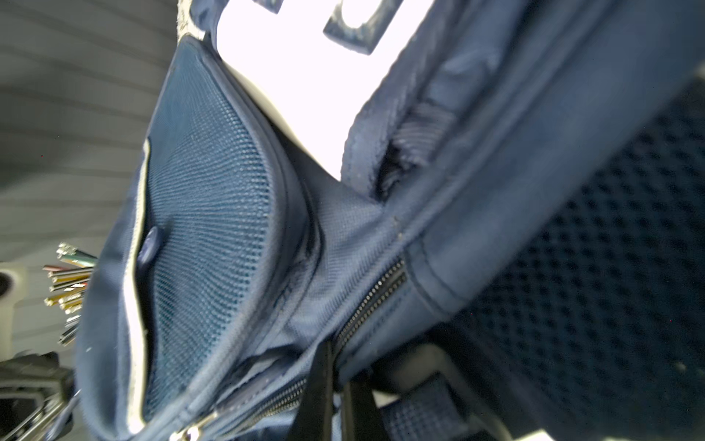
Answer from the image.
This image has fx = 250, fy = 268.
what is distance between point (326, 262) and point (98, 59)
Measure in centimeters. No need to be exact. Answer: 61
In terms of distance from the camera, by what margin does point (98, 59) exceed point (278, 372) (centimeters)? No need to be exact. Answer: 33
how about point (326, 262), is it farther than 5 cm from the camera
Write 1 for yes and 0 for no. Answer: 1
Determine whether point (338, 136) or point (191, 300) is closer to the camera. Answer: point (338, 136)
